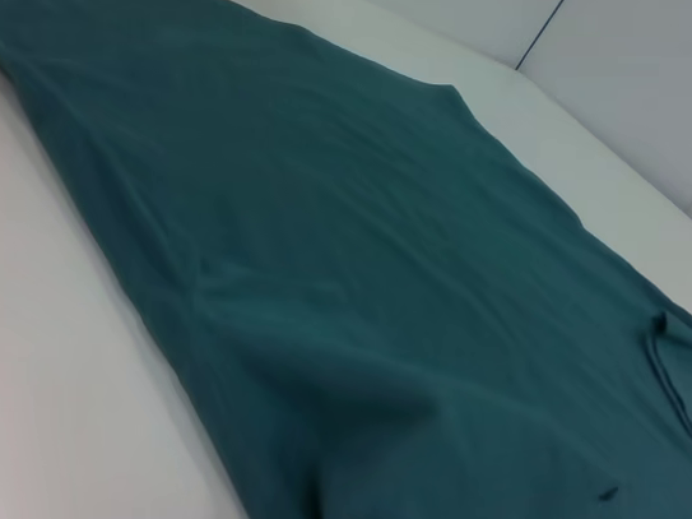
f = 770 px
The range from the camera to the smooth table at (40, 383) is 0.242 metres.
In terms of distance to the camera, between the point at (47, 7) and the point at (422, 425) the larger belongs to the point at (47, 7).
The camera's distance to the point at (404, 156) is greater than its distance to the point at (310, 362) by 0.324 metres.
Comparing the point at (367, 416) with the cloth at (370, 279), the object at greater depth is the cloth at (370, 279).
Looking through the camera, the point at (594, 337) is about 0.507 metres away.
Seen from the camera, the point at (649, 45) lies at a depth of 1.119 metres.
